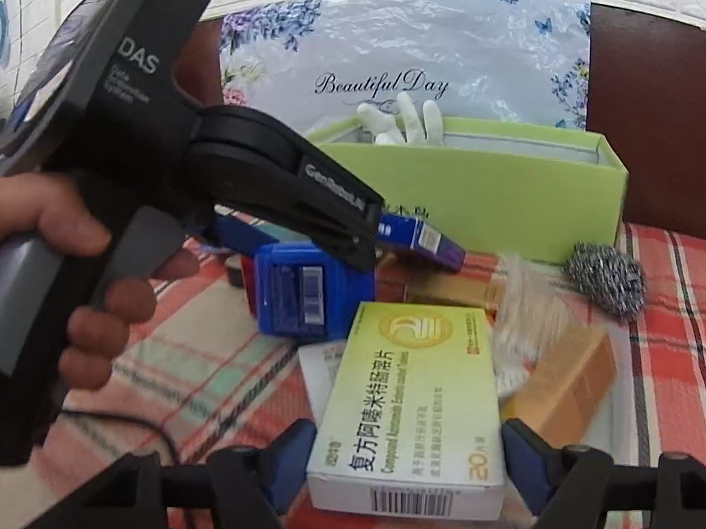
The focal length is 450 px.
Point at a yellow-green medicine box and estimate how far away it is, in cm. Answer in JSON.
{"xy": [406, 440], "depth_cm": 12.9}
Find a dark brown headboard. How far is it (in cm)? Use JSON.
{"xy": [677, 95], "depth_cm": 37.2}
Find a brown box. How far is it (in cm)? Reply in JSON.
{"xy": [568, 383], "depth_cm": 18.8}
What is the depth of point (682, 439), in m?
0.202
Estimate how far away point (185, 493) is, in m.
0.079
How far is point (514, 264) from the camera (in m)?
0.272
